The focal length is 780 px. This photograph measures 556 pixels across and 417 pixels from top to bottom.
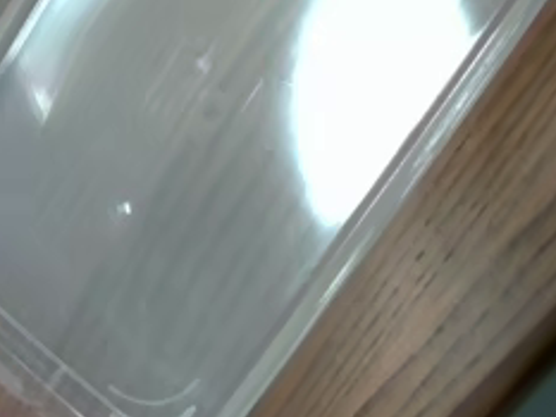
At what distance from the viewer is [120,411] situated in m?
0.350

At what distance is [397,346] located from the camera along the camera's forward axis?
31.1 centimetres

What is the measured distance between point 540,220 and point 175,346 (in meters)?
0.158

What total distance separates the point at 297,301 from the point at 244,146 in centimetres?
6.6

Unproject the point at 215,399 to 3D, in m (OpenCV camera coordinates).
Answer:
(-0.025, 0.078, 0.335)

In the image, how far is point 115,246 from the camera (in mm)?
336

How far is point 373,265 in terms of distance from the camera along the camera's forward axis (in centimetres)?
30.7

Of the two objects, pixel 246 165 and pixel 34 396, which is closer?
pixel 246 165

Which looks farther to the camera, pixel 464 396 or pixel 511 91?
pixel 464 396

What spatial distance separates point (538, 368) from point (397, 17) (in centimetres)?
14.4

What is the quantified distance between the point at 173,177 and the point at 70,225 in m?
0.053

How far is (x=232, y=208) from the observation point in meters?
0.317

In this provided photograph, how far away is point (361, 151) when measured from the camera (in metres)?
0.298

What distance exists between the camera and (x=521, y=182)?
11.22 inches

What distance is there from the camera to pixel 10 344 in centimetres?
36.1

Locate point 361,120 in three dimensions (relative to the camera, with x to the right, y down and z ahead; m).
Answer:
(0.033, -0.034, 0.295)

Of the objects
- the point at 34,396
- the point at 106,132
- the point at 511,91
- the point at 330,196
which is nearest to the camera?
the point at 511,91

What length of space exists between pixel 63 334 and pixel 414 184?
168 mm

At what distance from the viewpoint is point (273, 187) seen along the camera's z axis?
310mm

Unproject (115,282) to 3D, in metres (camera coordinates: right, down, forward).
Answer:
(-0.068, 0.030, 0.339)

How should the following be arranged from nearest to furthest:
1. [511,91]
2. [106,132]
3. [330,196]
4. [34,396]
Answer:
[511,91], [330,196], [106,132], [34,396]

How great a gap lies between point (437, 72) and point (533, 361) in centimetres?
11.6
